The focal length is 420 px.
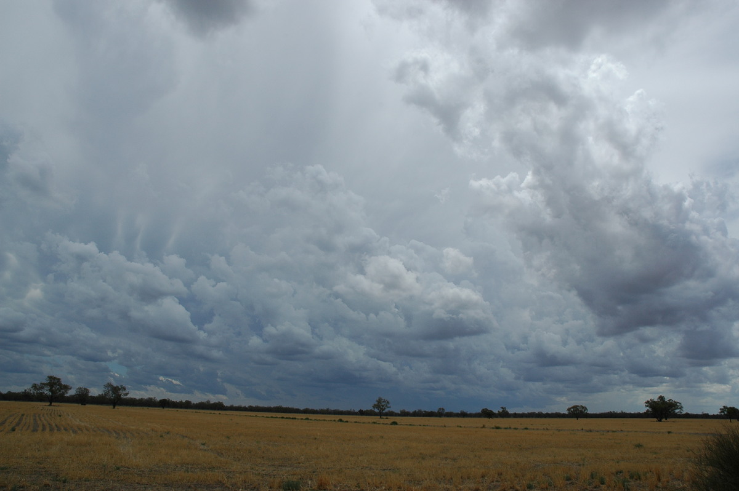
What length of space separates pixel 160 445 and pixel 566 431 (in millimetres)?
70361

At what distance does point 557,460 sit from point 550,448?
11.9 meters

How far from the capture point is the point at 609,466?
2728 centimetres

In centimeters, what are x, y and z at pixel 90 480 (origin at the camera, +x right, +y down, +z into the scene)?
(-1347, 1138, 2031)

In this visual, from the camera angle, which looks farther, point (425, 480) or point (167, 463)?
point (167, 463)

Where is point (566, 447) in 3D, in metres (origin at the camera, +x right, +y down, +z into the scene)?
(19.95, 20.52, 42.62)

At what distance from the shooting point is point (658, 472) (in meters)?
23.5

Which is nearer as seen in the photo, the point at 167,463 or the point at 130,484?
the point at 130,484

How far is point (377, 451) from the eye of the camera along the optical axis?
117ft

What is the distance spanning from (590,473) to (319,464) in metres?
16.4

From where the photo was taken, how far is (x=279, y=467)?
26.1m

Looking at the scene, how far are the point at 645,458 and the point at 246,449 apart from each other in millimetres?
31361

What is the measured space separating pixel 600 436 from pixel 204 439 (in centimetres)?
5494

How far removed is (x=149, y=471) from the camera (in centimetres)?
2320

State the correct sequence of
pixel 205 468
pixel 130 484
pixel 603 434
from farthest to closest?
pixel 603 434 > pixel 205 468 > pixel 130 484

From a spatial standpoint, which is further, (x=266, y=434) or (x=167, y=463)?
(x=266, y=434)

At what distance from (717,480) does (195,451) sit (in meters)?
31.6

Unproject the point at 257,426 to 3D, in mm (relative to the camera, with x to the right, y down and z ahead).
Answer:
(-18316, 29720, 68875)

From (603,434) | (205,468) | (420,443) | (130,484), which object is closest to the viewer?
(130,484)

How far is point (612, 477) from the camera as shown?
23.2 m

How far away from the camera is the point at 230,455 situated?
30766 millimetres

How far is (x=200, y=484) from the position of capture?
20.3 meters

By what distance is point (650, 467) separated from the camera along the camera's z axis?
25.9 metres
